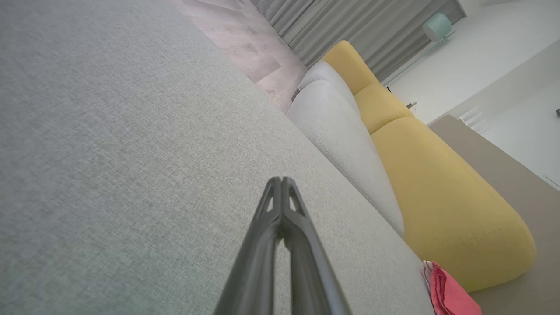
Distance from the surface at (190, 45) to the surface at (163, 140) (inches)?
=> 7.9
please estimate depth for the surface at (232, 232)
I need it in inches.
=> 6.8
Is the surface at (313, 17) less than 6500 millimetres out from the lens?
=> yes
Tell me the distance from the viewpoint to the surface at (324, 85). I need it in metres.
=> 1.298
